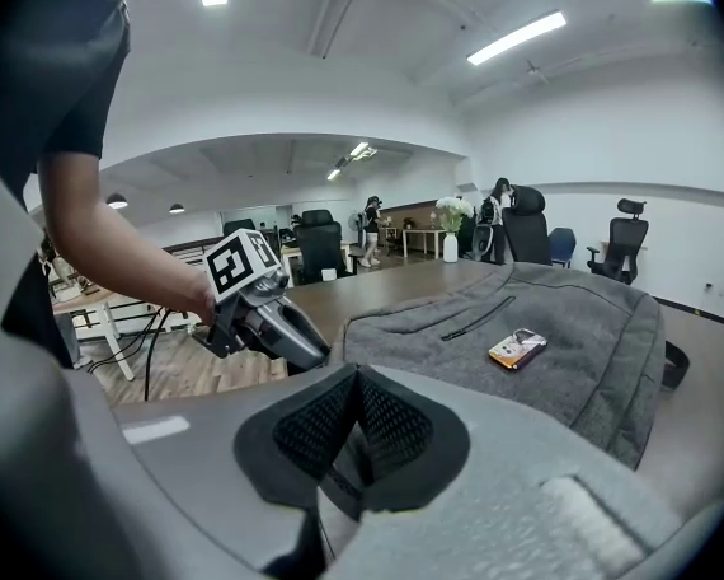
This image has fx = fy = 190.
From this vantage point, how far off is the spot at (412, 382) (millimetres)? around 90 mm
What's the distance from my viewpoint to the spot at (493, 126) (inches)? around 85.0 in
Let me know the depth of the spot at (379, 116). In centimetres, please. around 196.9 cm
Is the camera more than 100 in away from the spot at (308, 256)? nope
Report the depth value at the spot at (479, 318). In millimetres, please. around 270 mm
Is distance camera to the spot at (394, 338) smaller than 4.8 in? nope
